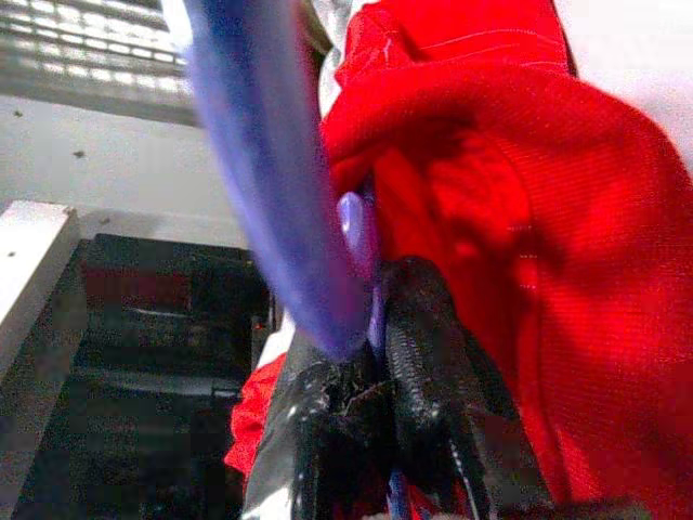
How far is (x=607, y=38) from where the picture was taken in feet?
0.527

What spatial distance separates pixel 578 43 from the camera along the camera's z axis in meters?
0.173

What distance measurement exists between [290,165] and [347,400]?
3.4 cm

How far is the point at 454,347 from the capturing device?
67mm

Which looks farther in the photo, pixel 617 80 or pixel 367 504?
pixel 617 80

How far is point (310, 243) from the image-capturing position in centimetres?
6.2

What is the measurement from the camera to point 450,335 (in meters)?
0.068

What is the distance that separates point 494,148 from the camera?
0.365 ft

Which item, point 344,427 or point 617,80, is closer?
point 344,427

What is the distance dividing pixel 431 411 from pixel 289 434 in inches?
0.76

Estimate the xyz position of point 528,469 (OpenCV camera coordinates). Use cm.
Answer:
(2.4, 2.8, 5.6)

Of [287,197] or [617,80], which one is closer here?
[287,197]

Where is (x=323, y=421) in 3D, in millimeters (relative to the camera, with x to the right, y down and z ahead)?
(-3, 23, 59)

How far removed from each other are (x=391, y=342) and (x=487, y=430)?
0.062 ft

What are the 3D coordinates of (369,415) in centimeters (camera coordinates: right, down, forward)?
(0.3, 2.3, 6.2)

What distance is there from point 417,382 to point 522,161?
2.71 inches

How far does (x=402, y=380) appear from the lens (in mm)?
64

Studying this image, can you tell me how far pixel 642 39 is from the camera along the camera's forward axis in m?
0.144

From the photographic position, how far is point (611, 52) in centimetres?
15.6
